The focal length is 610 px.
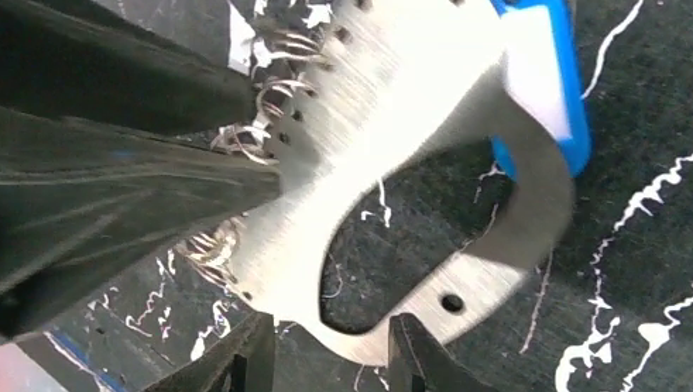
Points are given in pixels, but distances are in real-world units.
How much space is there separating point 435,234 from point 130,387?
0.259m

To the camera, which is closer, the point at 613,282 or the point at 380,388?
the point at 613,282

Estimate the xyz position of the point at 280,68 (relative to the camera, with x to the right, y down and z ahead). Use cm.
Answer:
(-2.0, -3.8, 18.7)

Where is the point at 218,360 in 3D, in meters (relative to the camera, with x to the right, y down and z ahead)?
(-0.023, 0.029, 0.107)

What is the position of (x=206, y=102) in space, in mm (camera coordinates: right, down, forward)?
(-38, -25, 169)

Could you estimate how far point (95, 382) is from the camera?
37.6 centimetres

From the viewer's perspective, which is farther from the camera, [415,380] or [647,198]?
[647,198]

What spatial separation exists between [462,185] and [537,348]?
0.054m

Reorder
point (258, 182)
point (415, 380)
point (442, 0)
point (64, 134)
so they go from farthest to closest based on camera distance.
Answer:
point (258, 182) → point (442, 0) → point (64, 134) → point (415, 380)

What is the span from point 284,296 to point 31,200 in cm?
10.9

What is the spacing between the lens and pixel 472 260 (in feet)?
0.570

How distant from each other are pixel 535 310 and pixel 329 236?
0.070 metres

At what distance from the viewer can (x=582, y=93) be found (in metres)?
0.139

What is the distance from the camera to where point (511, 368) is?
0.598 feet

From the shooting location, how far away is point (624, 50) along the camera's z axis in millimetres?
131

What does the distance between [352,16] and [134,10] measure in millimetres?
96

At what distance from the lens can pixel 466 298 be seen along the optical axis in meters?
0.178

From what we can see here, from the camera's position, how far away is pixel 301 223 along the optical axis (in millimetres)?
203

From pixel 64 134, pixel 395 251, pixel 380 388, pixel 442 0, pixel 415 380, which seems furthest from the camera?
pixel 380 388

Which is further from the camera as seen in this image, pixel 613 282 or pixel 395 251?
pixel 395 251

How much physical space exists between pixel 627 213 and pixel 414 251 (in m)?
0.064

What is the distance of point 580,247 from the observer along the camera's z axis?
154mm

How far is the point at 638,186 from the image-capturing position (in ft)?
0.458
